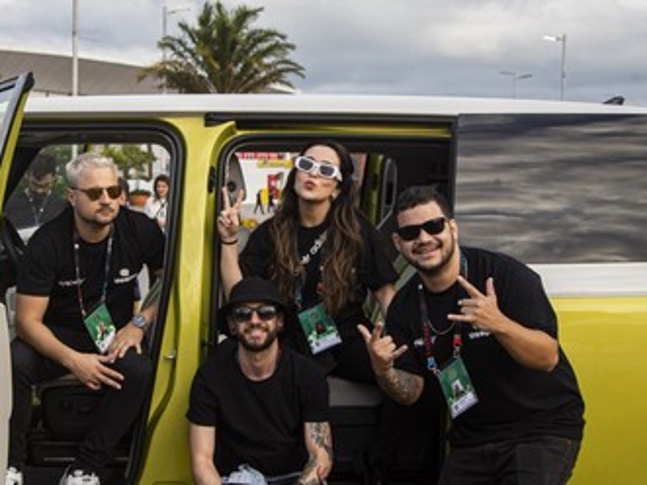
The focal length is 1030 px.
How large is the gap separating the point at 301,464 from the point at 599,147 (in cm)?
151

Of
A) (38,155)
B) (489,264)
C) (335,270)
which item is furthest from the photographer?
(38,155)

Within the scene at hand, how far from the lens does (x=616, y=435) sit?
11.6ft

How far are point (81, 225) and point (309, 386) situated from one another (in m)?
1.14

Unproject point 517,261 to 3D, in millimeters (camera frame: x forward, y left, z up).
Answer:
(3311, -599, -58)

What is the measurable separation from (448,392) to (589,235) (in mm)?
736

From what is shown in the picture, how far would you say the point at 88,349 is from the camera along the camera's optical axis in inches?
160

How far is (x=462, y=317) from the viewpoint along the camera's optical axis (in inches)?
119

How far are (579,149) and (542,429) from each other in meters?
0.95

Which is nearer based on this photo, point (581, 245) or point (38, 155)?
point (581, 245)

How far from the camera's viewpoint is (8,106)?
2.94 m

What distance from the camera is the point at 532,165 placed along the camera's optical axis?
3.55 meters

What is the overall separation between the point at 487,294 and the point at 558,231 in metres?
0.54

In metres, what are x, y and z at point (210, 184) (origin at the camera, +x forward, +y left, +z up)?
(3.74, 0.41, 0.21)

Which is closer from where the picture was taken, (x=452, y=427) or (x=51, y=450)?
(x=452, y=427)

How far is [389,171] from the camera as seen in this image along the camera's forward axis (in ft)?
16.6

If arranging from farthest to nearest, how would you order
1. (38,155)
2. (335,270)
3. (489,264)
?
(38,155)
(335,270)
(489,264)

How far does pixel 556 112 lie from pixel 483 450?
121 centimetres

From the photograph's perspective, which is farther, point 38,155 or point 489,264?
point 38,155

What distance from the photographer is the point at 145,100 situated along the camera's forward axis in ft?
12.4

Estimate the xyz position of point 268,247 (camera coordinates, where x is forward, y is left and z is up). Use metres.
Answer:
(4.02, 0.21, -0.02)

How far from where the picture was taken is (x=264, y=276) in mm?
3985

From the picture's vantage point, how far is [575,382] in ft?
10.9
